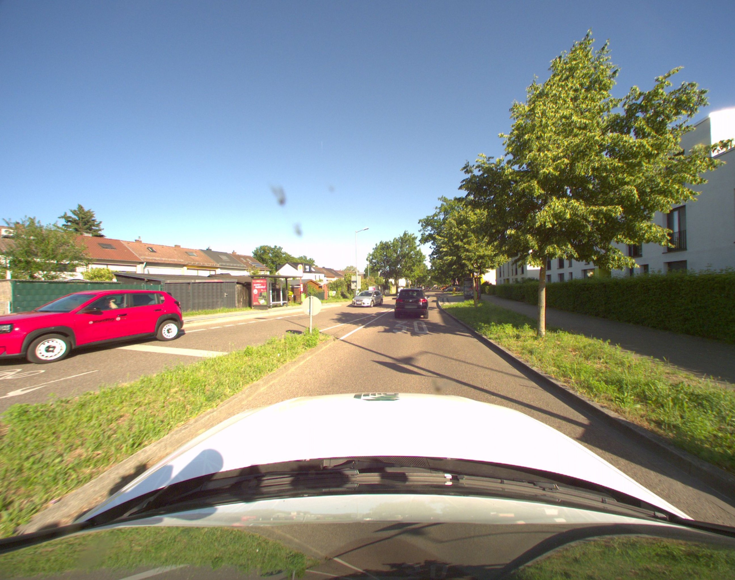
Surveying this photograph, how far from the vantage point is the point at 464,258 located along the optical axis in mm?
16851

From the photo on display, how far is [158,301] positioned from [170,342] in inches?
55.5

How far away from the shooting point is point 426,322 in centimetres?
1288

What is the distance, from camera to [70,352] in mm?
6139

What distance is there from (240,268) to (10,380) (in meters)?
43.8

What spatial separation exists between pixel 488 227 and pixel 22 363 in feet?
35.5

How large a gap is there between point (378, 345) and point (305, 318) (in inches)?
308

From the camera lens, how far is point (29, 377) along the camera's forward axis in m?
4.81

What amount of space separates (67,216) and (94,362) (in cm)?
5864

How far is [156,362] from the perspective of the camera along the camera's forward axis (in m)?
5.73

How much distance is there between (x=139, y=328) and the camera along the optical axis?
749 centimetres

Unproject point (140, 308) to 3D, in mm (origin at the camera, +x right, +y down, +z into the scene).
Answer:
(-6346, 543, 7507)

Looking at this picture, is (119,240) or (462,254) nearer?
(462,254)

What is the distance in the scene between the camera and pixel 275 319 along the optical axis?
1394 cm

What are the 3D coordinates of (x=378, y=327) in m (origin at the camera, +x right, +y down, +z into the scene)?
(0.24, 1.56, 11.06)

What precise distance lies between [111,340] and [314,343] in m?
5.16

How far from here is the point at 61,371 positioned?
5.13 metres

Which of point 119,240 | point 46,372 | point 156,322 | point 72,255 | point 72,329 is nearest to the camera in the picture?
point 46,372

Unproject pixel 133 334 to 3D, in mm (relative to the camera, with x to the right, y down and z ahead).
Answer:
(-6428, 1217, 7380)

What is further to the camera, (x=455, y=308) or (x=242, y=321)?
(x=455, y=308)

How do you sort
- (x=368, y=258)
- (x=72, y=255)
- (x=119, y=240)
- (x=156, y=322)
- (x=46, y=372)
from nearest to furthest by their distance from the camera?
(x=46, y=372) < (x=156, y=322) < (x=72, y=255) < (x=119, y=240) < (x=368, y=258)

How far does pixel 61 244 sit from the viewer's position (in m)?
19.2

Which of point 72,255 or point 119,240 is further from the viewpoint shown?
point 119,240
